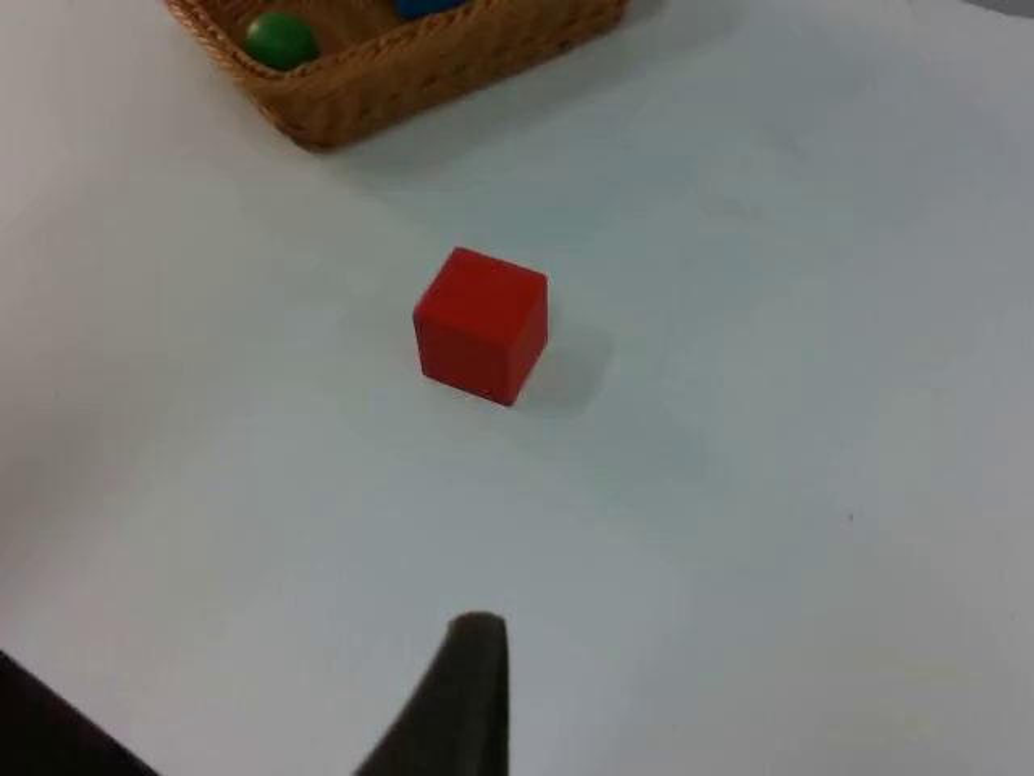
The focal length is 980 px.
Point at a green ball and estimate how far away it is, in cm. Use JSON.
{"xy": [278, 41], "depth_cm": 57.2}
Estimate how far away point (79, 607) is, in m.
0.418
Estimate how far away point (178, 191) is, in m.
0.571
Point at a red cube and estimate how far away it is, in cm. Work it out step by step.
Position in the image: (482, 316)
Opposite edges: (458, 386), (503, 261)
Size in the image = sqrt((503 - 458)^2 + (386 - 261)^2) = 133 px
True size ≈ 6.4 cm
Distance = focal length * true size / size in the image = 980 * 6.4 / 133 = 47.2 cm
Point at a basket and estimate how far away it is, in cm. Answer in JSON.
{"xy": [385, 68], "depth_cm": 54.9}
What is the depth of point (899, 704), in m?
0.389
